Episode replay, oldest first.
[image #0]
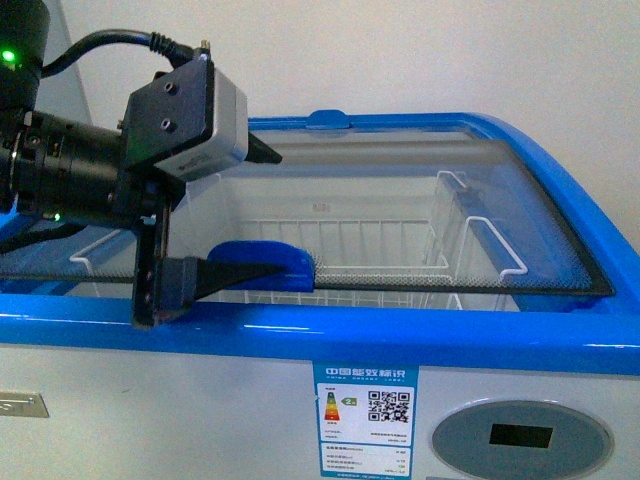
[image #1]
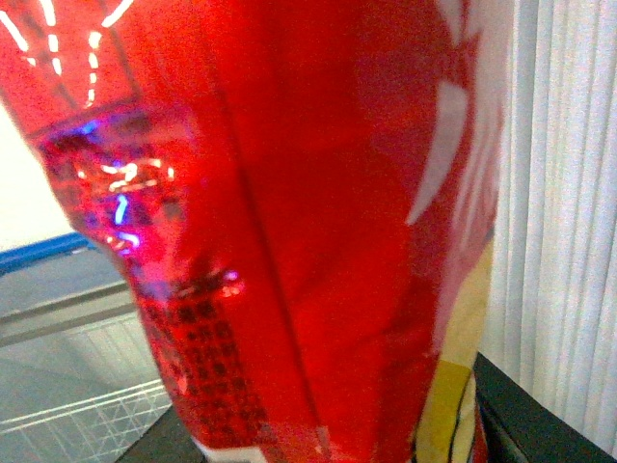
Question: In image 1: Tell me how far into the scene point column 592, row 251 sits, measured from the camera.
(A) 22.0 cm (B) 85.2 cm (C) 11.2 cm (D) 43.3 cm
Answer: D

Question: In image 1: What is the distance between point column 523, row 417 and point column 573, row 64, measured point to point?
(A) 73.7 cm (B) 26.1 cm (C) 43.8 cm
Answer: C

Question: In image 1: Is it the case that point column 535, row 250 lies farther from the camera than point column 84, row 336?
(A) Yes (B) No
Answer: B

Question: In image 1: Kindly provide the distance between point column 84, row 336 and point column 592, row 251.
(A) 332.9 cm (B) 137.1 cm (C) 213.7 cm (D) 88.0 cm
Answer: D

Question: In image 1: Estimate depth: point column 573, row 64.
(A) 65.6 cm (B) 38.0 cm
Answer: B

